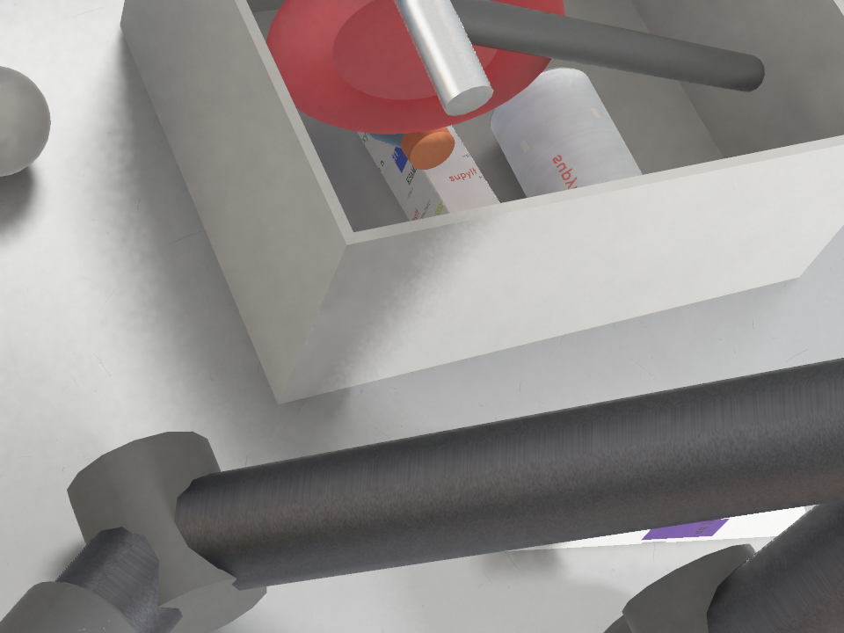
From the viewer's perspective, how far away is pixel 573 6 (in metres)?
1.229

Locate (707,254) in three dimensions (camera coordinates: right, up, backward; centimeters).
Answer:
(18.3, 4.0, -104.7)

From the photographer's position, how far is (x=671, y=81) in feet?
3.987

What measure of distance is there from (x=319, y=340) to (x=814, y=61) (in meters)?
0.399

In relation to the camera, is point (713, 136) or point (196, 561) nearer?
point (196, 561)

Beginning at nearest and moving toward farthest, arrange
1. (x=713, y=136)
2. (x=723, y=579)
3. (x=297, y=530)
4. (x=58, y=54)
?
(x=297, y=530)
(x=723, y=579)
(x=58, y=54)
(x=713, y=136)

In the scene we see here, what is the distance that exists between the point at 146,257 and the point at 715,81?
379 mm

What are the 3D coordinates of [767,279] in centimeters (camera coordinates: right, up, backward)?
(23.9, 2.6, -112.9)

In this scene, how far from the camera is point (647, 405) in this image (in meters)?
0.731

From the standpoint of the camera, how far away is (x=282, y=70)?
97.5cm

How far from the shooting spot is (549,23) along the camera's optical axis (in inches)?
35.68

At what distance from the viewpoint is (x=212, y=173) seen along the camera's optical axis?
0.997m

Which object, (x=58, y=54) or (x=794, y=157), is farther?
(x=58, y=54)

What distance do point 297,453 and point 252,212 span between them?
144mm

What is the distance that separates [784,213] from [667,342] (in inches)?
4.58

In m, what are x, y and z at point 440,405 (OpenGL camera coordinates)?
(0.011, -0.055, -1.009)

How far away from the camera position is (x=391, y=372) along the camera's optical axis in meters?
1.004

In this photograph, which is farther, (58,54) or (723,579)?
(58,54)

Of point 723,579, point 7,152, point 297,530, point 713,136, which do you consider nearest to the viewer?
point 297,530

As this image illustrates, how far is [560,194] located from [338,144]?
9.40 inches

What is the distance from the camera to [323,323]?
0.908 meters

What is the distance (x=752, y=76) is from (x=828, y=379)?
42.7 centimetres

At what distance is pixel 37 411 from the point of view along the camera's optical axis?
0.930 meters
